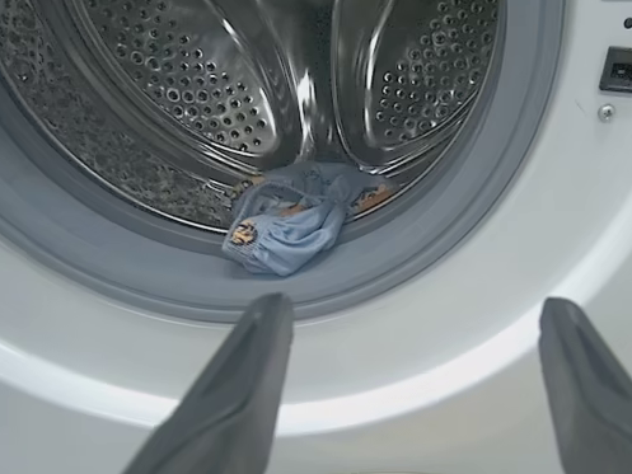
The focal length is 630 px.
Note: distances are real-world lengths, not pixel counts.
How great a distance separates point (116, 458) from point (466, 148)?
31.4 cm

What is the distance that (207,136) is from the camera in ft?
2.42

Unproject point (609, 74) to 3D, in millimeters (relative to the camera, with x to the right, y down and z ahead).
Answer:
(144, -81, 289)

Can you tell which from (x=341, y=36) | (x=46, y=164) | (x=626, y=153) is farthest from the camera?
(x=341, y=36)

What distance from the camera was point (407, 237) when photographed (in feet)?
1.17

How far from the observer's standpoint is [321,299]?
386mm

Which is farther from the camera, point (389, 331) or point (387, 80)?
point (387, 80)

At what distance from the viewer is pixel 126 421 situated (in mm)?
428

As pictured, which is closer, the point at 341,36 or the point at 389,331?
the point at 389,331

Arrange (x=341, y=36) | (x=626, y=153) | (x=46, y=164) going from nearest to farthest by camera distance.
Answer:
(x=626, y=153) → (x=46, y=164) → (x=341, y=36)

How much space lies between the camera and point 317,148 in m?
0.72

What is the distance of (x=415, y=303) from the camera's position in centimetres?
38.0

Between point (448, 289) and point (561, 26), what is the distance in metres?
0.17

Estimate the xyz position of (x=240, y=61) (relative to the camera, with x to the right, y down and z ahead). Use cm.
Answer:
(-7.7, -18.4, 68.4)

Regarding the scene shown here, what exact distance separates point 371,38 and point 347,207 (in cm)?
28.2

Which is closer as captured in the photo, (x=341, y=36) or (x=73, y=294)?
(x=73, y=294)

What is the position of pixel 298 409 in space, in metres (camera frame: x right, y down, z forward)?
(-0.012, 0.117, 0.426)

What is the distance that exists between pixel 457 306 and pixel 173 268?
7.00 inches

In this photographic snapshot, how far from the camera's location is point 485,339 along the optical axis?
1.256 ft

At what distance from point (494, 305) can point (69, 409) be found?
0.906ft

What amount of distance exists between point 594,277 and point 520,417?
0.12 metres

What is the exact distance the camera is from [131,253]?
0.41m

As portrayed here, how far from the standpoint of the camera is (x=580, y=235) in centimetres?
33.6
